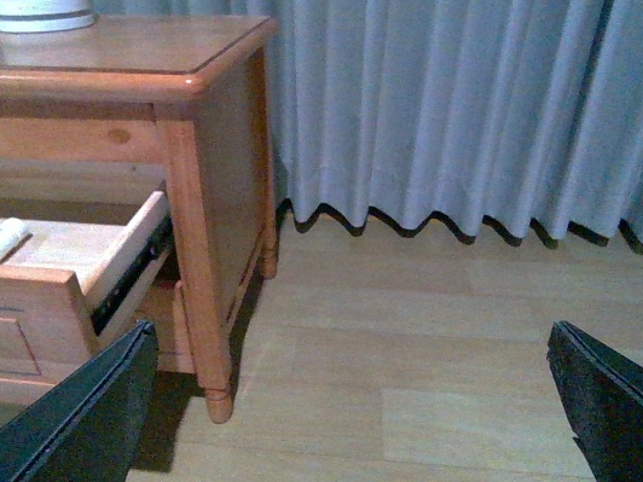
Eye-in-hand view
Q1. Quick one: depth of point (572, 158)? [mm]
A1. I'd estimate 1004 millimeters.

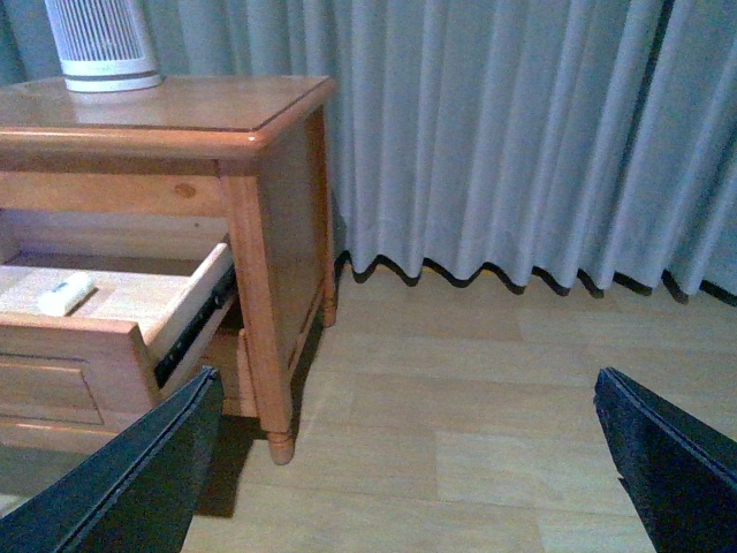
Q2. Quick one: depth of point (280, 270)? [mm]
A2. I'd estimate 547 millimeters.

